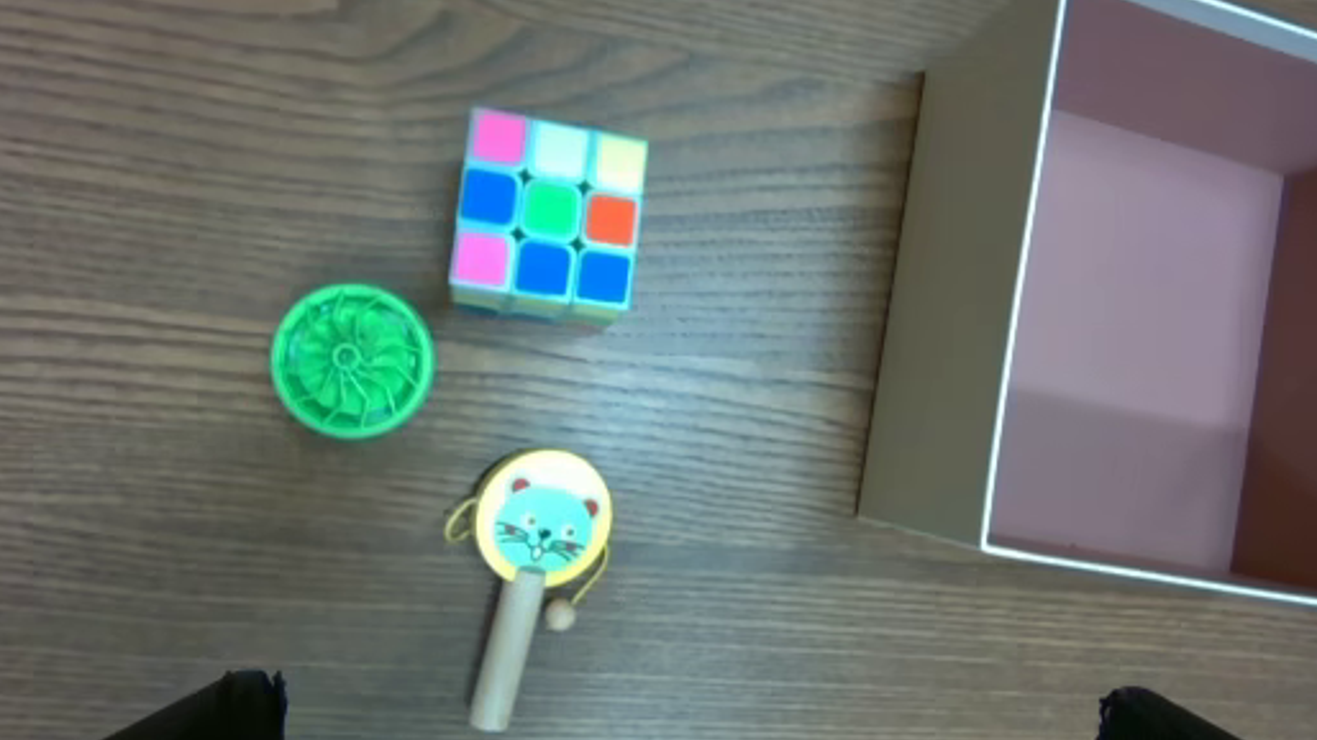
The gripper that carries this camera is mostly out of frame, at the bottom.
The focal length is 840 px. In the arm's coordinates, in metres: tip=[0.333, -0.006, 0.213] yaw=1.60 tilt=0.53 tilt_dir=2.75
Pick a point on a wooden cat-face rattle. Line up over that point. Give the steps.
Wooden cat-face rattle: at (544, 515)
Spot straight below the gripper: (555, 526)
Offset right in the image: about -0.004 m
Offset up in the image: about 0.004 m
Image right, in the arm's axes = (cos(yaw), sin(yaw)) = (cos(1.60), sin(1.60)) = (-0.029, 1.000)
Image up, in the arm's axes = (-sin(yaw), cos(yaw)) = (-1.000, -0.029)
Move = offset right * image right + offset up * image up = -0.004 * (-0.029, 1.000) + 0.004 * (-1.000, -0.029) = (-0.004, -0.004) m
Goal = tip + move = (0.333, -0.006) + (-0.004, -0.004) = (0.329, -0.010) m
Distance to move = sqrt((-0.004)^2 + (-0.004)^2) = 0.006 m
Lined up already (within 0.02 m)? 0.006 < 0.02, so yes
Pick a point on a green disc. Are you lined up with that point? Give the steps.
Green disc: at (349, 339)
Spot straight below the gripper: (555, 526)
Offset right in the image: about -0.069 m
Offset up in the image: about 0.063 m
Image right, in the arm's axes = (cos(yaw), sin(yaw)) = (cos(1.60), sin(1.60)) = (-0.029, 1.000)
Image up, in the arm's axes = (-sin(yaw), cos(yaw)) = (-1.000, -0.029)
Move = offset right * image right + offset up * image up = -0.069 * (-0.029, 1.000) + 0.063 * (-1.000, -0.029) = (-0.061, -0.071) m
Goal = tip + move = (0.333, -0.006) + (-0.061, -0.071) = (0.272, -0.077) m
Distance to move = sqrt((-0.061)^2 + (-0.071)^2) = 0.094 m
Lined up (within 0.02 m)? 0.094 >= 0.02, so no
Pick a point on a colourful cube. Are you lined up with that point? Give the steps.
Colourful cube: at (549, 208)
Spot straight below the gripper: (555, 526)
Offset right in the image: about -0.006 m
Offset up in the image: about 0.102 m
Image right, in the arm's axes = (cos(yaw), sin(yaw)) = (cos(1.60), sin(1.60)) = (-0.029, 1.000)
Image up, in the arm's axes = (-sin(yaw), cos(yaw)) = (-1.000, -0.029)
Move = offset right * image right + offset up * image up = -0.006 * (-0.029, 1.000) + 0.102 * (-1.000, -0.029) = (-0.102, -0.009) m
Goal = tip + move = (0.333, -0.006) + (-0.102, -0.009) = (0.231, -0.015) m
Distance to move = sqrt((-0.102)^2 + (-0.009)^2) = 0.102 m
Lined up (within 0.02 m)? 0.102 >= 0.02, so no
